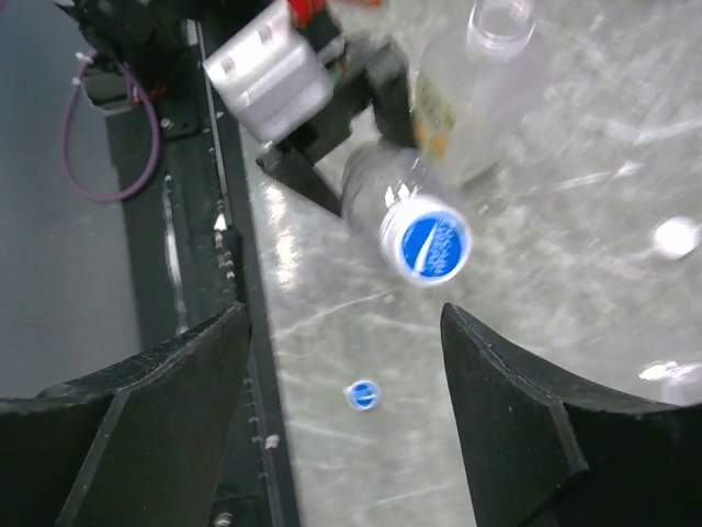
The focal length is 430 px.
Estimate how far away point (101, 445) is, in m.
0.07
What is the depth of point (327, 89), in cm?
18.4
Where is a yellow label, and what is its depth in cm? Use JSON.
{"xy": [434, 120], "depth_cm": 36.1}
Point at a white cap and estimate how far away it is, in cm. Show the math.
Pixel: (425, 235)
Edges: (386, 214), (463, 266)
Size in the image = sqrt((463 - 386)^2 + (266 - 214)^2) = 93 px
Real size: about 3.5 cm
Depth = focal length * real size / size in the image = 430 * 3.5 / 93 = 16.2 cm
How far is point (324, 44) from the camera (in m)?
0.18
